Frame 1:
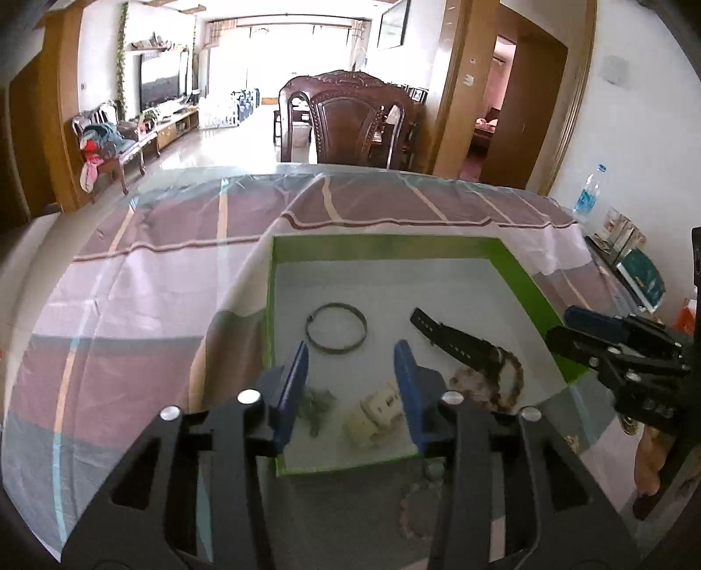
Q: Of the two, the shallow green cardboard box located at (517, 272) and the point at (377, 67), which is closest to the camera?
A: shallow green cardboard box located at (517, 272)
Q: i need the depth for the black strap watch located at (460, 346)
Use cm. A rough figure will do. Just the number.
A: 24
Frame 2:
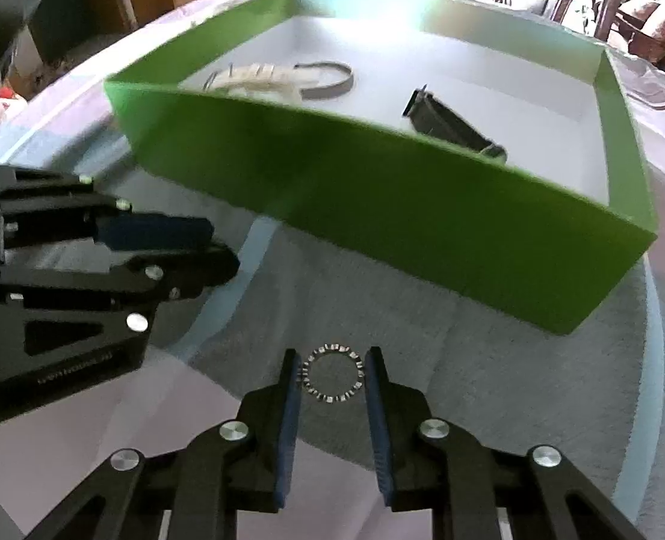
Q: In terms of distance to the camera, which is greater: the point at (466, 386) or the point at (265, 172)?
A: point at (265, 172)
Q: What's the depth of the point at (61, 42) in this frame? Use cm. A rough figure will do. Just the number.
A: 288
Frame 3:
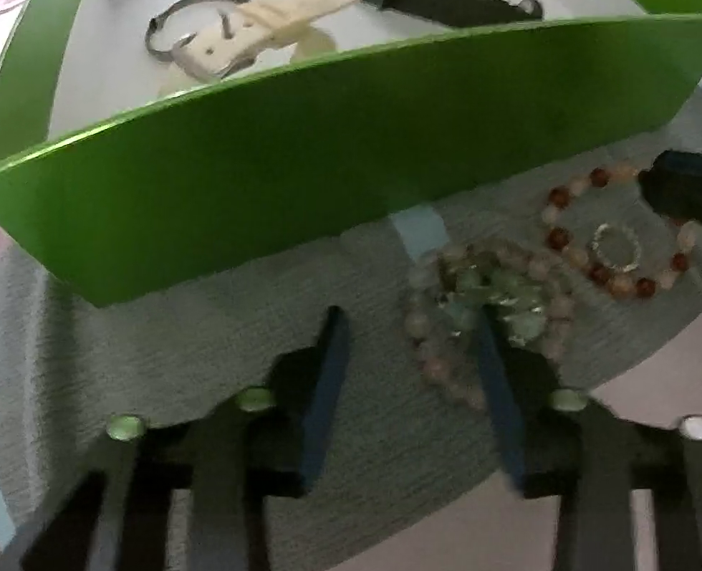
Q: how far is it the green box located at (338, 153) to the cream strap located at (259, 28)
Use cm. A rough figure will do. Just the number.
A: 4
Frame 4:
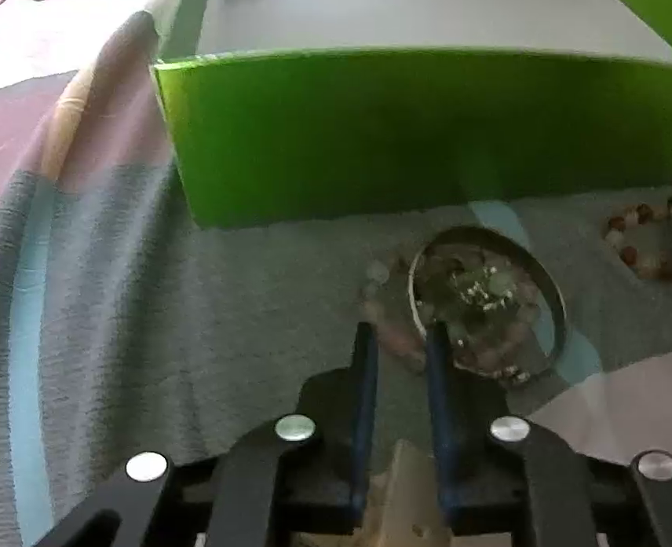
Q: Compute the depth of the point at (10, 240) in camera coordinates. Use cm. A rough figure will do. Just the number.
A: 16
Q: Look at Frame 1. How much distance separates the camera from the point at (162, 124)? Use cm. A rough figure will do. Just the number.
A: 257
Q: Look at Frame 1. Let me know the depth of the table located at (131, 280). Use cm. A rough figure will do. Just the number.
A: 27
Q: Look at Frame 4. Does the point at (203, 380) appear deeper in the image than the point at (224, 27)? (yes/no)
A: no
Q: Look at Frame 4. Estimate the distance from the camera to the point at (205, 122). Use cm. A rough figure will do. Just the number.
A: 14
